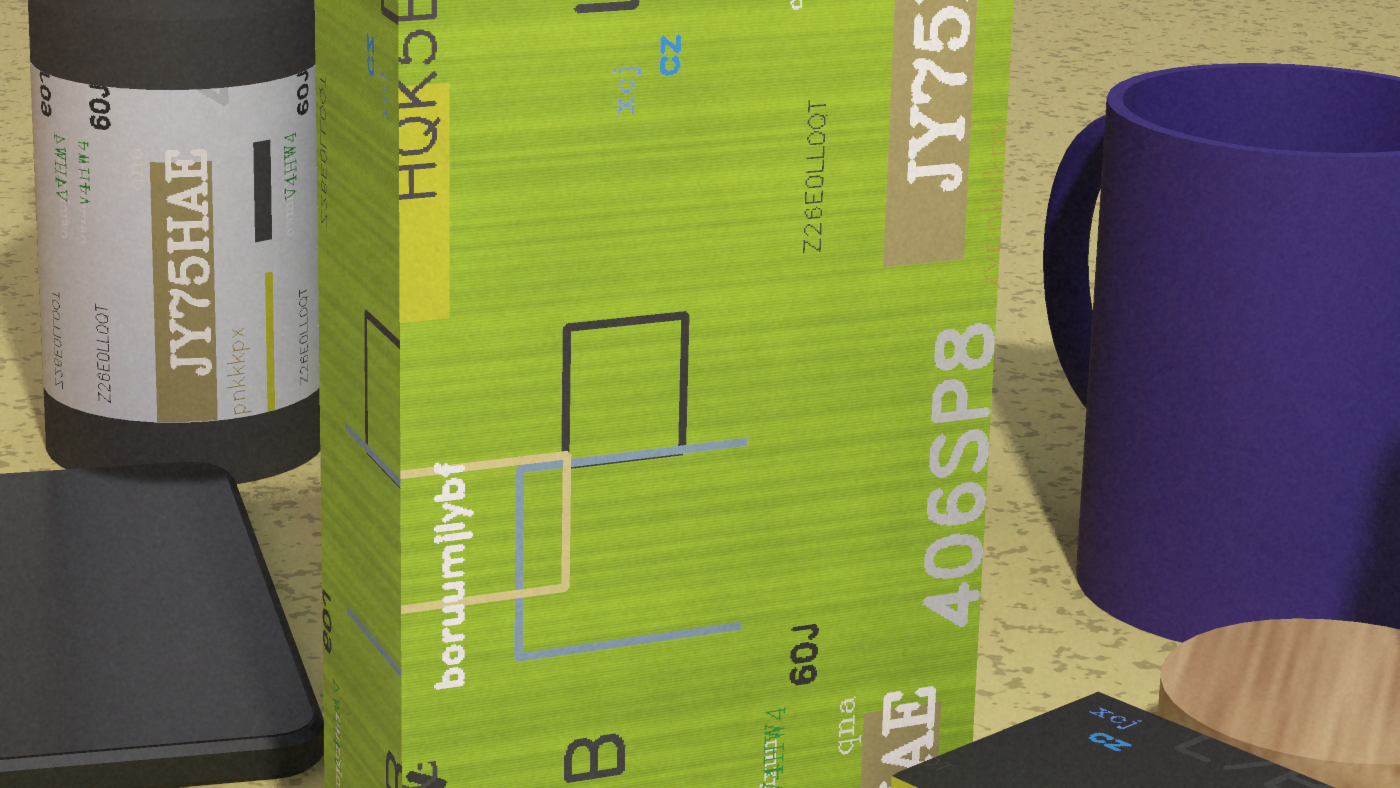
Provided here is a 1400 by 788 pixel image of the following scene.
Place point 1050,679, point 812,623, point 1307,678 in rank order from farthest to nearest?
point 1050,679 > point 1307,678 > point 812,623

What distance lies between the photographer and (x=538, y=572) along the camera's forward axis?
48.4 cm

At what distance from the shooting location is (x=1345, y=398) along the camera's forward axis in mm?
630

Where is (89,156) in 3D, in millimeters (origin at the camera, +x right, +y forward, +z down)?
(-126, 699, -49)

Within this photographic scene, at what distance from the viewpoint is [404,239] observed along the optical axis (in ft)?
1.509

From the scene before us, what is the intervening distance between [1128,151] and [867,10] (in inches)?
6.75

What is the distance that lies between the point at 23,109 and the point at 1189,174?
499 millimetres

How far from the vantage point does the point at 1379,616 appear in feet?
2.128

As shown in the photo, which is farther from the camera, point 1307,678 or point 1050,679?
point 1050,679

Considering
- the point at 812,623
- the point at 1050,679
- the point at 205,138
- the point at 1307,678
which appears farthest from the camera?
the point at 205,138

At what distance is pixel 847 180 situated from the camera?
484 millimetres

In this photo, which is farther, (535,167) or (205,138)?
(205,138)

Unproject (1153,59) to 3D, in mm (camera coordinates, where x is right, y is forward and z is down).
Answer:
(151, 1126, -112)

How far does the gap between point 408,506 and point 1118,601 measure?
0.227 m

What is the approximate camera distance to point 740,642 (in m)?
0.501

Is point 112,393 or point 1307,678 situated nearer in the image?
point 1307,678

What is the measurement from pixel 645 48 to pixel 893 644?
10.4 centimetres

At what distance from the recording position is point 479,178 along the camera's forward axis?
0.461 metres

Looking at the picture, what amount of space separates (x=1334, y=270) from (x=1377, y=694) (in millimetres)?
88

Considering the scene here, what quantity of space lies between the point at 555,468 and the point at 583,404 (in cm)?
1.0

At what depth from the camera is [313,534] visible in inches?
27.39

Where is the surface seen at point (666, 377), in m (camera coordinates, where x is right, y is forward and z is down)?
(-0.005, 0.482, -0.002)

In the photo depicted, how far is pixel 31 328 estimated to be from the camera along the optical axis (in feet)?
2.694
